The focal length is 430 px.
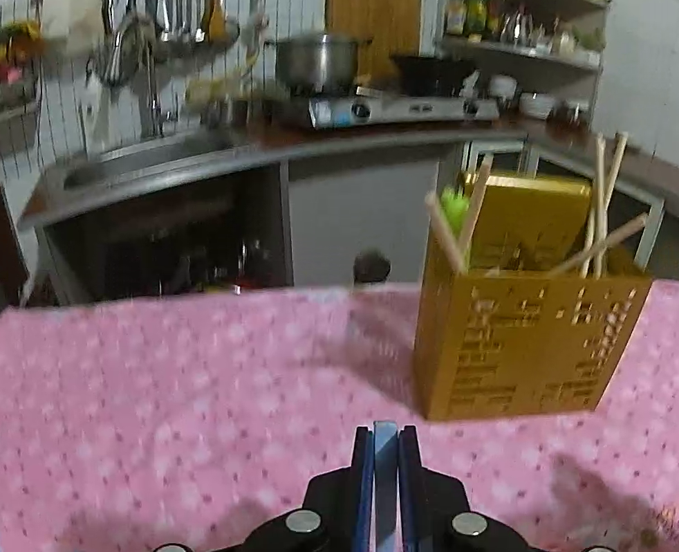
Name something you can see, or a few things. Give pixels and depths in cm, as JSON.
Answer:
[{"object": "pink flowered tablecloth", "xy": [143, 393], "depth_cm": 31.8}, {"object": "utensil holder", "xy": [530, 345], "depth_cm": 26.0}]

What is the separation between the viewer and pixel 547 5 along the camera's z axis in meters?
1.45

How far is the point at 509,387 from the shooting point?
28.2cm

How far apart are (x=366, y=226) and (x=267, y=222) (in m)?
0.30

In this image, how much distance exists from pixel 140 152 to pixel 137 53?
1.065ft

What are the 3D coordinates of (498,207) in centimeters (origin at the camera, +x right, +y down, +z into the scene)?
(11.1, -5.2, 28.8)

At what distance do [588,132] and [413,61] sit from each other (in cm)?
85.3

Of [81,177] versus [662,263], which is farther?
[662,263]

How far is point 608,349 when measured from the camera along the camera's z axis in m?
0.27

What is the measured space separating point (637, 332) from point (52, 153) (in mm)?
1521

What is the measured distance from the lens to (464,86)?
1.46m

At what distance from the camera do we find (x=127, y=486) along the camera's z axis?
0.24 meters

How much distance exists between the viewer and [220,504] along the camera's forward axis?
235 mm

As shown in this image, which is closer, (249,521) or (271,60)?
(249,521)

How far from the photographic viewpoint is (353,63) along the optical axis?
115.3cm

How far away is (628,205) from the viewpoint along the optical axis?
107.9 centimetres

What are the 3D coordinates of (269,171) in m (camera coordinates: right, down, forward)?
(-0.173, -0.258, 1.019)
